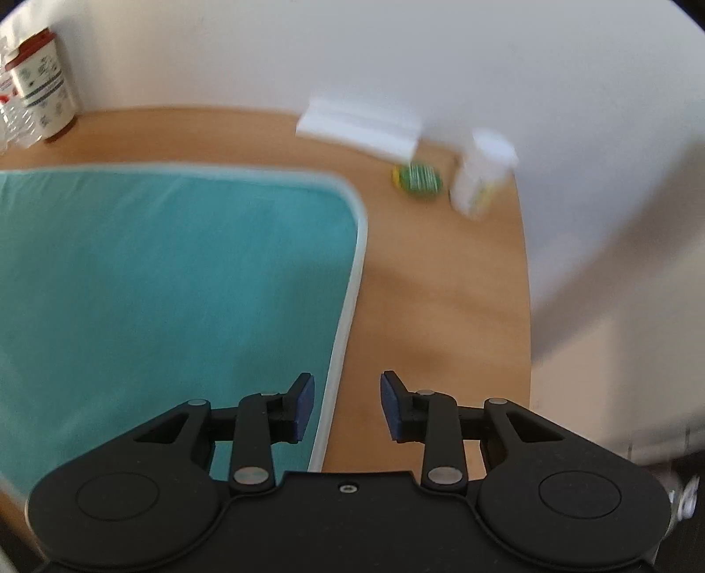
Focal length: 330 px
### Q: distance between the white bottle at [480, 176] and the green-yellow tin at [419, 179] (millimetres)?
62

### Which has more distance from the camera: the white bottle at [480, 176] or the green-yellow tin at [419, 179]?
green-yellow tin

### Is the spot at pixel [328, 110] or the spot at pixel [78, 286] the nearer one?
spot at pixel [78, 286]

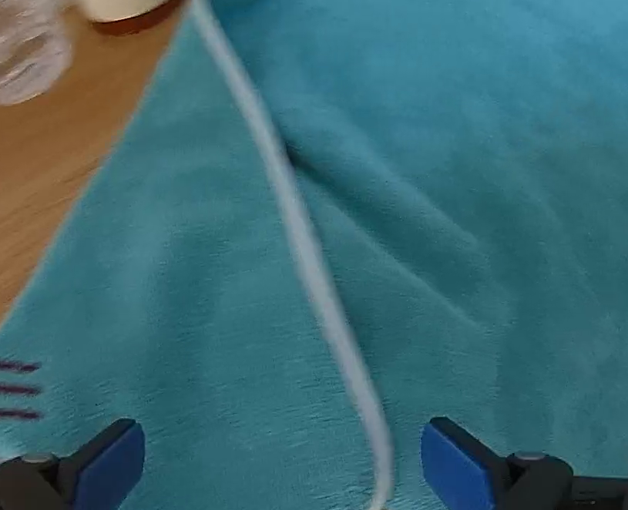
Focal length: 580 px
### Q: distance between the spot at pixel [15, 48] and the teal towel at [554, 161] (millimetres)?
283

### Which has more distance from the camera: the spot at pixel [15, 48] or the spot at pixel [461, 221]?
spot at pixel [15, 48]

### Is the teal towel at [554, 161] or the spot at pixel [266, 431] the nearer one?
spot at pixel [266, 431]

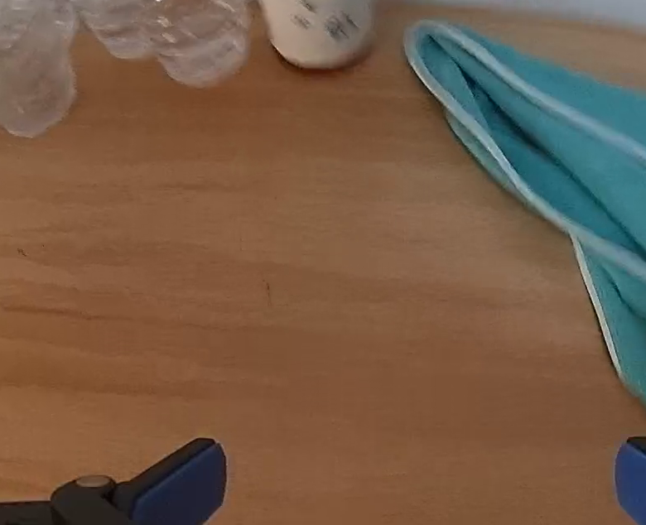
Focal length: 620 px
### Q: distance between the spot at pixel [262, 354] and the spot at pixel [627, 343] (millimetres)?
186

### Which has more distance from the camera: the spot at pixel [345, 474] or the spot at pixel [69, 103]?
spot at pixel [69, 103]

